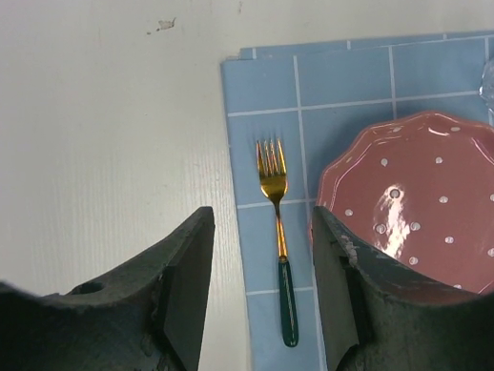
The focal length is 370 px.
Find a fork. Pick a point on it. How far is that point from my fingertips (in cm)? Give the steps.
Where the fingertips would meet: pixel (261, 214), depth ≈ 14.9 cm
Fork: pixel (271, 164), depth ≈ 33.1 cm
Ahead = object depth - fingertip depth = 33.1 - 14.9 = 18.2 cm
Right of the fingertips ≈ 0.6 cm
Down from the fingertips ≈ -2.1 cm
Straight-line distance = √(ahead² + right² + down²) = √(18.2² + 0.6² + (-2.1)²) = 18.3 cm
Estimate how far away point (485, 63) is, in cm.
31.7
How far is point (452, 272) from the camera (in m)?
0.324
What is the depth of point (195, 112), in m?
0.332
